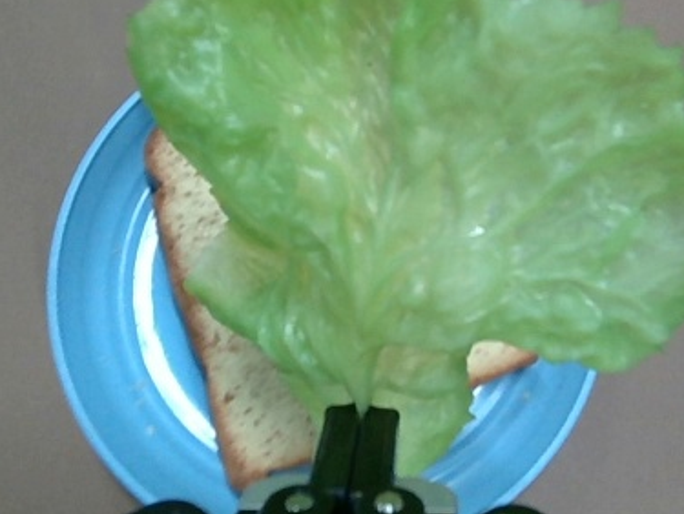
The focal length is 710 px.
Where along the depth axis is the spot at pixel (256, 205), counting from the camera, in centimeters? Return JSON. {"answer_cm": 14.6}
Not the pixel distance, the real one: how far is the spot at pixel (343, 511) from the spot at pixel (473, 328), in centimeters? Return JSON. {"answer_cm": 4.2}
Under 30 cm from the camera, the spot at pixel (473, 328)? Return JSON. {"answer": true}
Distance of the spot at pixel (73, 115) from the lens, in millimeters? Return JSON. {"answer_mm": 287}
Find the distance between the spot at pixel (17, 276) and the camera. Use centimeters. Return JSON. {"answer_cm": 27.4}
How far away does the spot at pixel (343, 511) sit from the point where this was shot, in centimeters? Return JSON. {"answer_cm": 12.7}
